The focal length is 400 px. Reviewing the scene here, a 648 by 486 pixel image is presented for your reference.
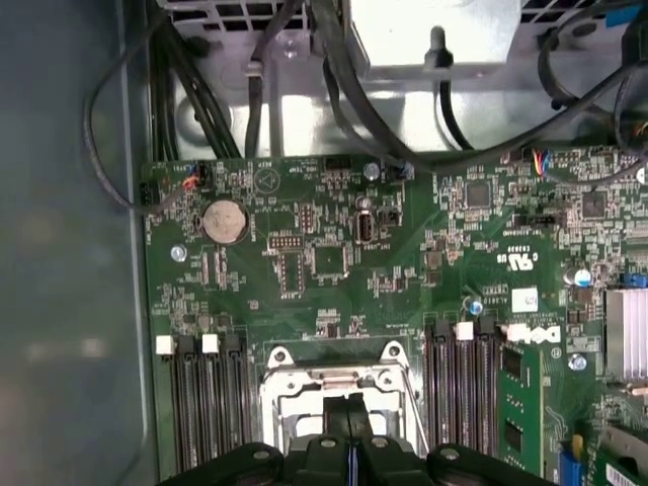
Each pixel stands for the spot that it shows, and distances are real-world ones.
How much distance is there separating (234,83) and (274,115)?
0.089 ft

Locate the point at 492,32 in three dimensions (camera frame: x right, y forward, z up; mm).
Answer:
(48, 112, 60)

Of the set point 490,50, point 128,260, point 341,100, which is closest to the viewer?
point 490,50

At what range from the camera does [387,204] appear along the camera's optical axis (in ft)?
0.639

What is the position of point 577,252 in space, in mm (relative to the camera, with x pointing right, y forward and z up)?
(127, 198, -3)

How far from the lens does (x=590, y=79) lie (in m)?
0.209

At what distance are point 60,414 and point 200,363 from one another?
0.223 ft

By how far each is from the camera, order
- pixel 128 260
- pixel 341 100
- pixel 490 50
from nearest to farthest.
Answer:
pixel 490 50 → pixel 128 260 → pixel 341 100

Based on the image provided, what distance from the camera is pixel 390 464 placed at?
9.7 cm

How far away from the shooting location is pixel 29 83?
0.398ft

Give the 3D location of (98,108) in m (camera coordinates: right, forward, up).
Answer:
(-0.089, 0.159, 0.055)

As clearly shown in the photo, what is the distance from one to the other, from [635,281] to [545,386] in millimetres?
66

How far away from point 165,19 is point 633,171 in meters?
0.234

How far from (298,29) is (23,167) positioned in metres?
0.138

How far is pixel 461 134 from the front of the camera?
0.645 ft

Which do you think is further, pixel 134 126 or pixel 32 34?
pixel 134 126

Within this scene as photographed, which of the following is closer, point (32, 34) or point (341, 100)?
point (32, 34)

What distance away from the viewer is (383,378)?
192 millimetres

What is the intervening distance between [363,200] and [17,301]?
132 millimetres

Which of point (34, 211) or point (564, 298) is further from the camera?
point (564, 298)

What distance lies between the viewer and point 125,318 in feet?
0.577

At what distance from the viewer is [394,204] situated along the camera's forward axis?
0.640 feet

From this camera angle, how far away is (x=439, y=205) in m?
0.196
